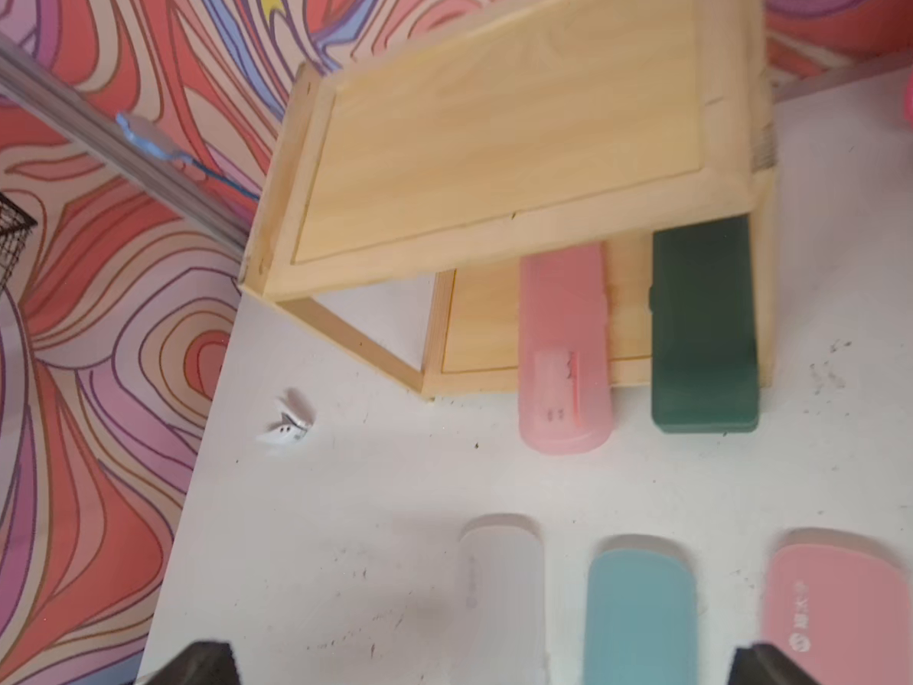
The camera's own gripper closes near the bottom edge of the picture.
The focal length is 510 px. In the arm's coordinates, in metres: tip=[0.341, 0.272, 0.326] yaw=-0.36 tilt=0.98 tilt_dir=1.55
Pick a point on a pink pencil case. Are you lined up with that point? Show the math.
Pink pencil case: at (562, 344)
Spot straight below the gripper: (692, 649)
Gap right in the picture ≈ -0.067 m
Gap up in the picture ≈ 0.214 m
Picture right, in the arm's axes = (cos(yaw), sin(yaw)) = (cos(-0.36), sin(-0.36)) = (0.936, -0.352)
Picture up, in the arm's axes = (-sin(yaw), cos(yaw)) = (0.352, 0.936)
Move = gap right · picture right + gap up · picture up = -0.067 · (0.936, -0.352) + 0.214 · (0.352, 0.936) = (0.013, 0.224) m
New position = tip + move = (0.341, 0.272) + (0.013, 0.224) = (0.354, 0.496) m
Distance to move = √(0.013² + 0.224²) = 0.224 m
Lined up (within 0.02 m)? 0.224 ≥ 0.02, so no
